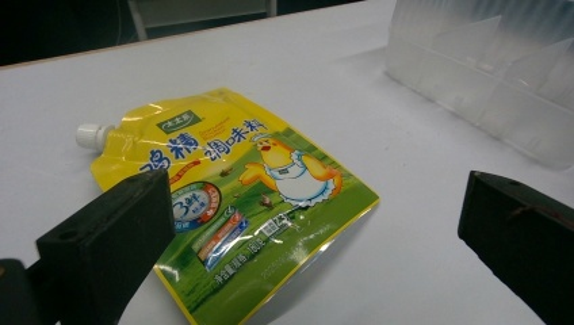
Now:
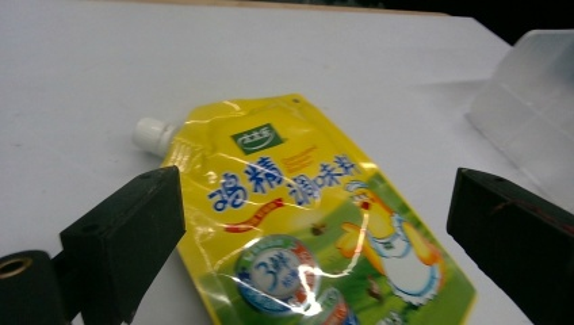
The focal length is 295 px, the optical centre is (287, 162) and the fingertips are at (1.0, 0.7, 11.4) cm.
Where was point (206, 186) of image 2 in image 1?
[137, 162]
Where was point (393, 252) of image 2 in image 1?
[287, 175]
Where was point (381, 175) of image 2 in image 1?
[291, 128]
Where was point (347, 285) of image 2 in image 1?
[242, 201]
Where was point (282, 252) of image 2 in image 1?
[195, 193]
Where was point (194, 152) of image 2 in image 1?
[126, 141]
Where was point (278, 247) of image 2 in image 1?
[192, 190]
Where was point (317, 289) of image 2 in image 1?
[218, 209]
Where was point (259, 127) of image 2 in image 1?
[181, 114]
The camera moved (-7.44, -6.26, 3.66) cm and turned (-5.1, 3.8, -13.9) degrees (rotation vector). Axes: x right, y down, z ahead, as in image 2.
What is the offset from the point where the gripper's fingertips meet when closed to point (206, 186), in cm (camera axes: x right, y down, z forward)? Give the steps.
In image 1: (137, 162)
Lens distortion: small
With the camera's turn undone = (137, 162) rotated by (5.1, -3.8, 13.9) degrees = (118, 95)
Disparity in y = 95 - 186 = -91 px
Pixels from centre = 95 - 162 = -67 px
Depth = (focal length × move down - pixels from centre × move ahead) / disparity = (295 × (-6.26) - (-67) × 3.66) / (-91) = (-1846.7 - (-245.22)) / (-91) = -1601.48 / (-91) = 17.6 cm
Right of the camera = (x - centre x) × depth / focal length = (206 - 287) × 17.6 / 295 = -4.8 cm
Down from the camera = (y - centre y) × depth / focal length = (186 - 162) × 17.6 / 295 = 1.4 cm
Offset = (right, down, depth) - fingertips = (-4.8, 1.4, 17.6) - (1.0, 0.7, 11.4) = (-5.8, 0.7, 6.2) cm
Between the fingers? no
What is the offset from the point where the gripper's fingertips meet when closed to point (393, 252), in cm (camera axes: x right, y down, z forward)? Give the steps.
In image 1: (287, 175)
Lens distortion: small
With the camera's turn undone = (287, 175) rotated by (5.1, -3.8, 13.9) degrees = (268, 146)
Disparity in x = 268 - 393 = -125 px
Pixels from centre = 268 - 287 = -19 px
Depth = (focal length × move right - pixels from centre × move ahead) / disparity = (295 × (-7.44) - (-19) × 3.66) / (-125) = (-2194.8 - (-69.54)) / (-125) = -2125.26 / (-125) = 17.0 cm
Right of the camera = (x - centre x) × depth / focal length = (393 - 287) × 17.0 / 295 = 6.1 cm
Down from the camera = (y - centre y) × depth / focal length = (252 - 162) × 17.0 / 295 = 5.2 cm
Offset = (right, down, depth) - fingertips = (6.1, 5.2, 17.0) - (1.0, 0.7, 11.4) = (5.1, 4.5, 5.6) cm
Between the fingers? no
